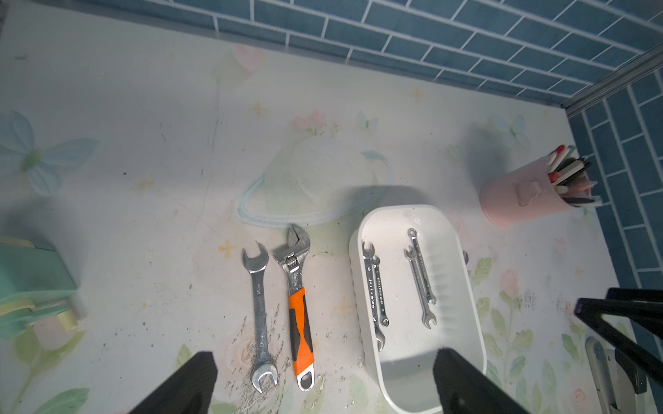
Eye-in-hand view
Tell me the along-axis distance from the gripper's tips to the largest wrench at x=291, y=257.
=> 21.1 cm forward.
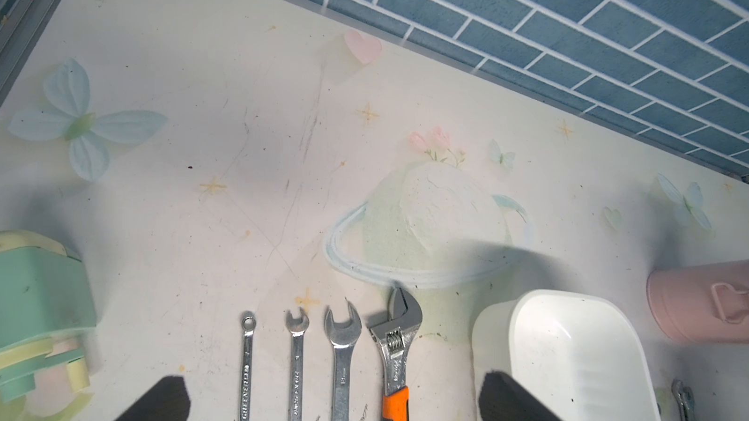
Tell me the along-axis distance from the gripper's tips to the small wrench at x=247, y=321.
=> 13.9 cm forward.
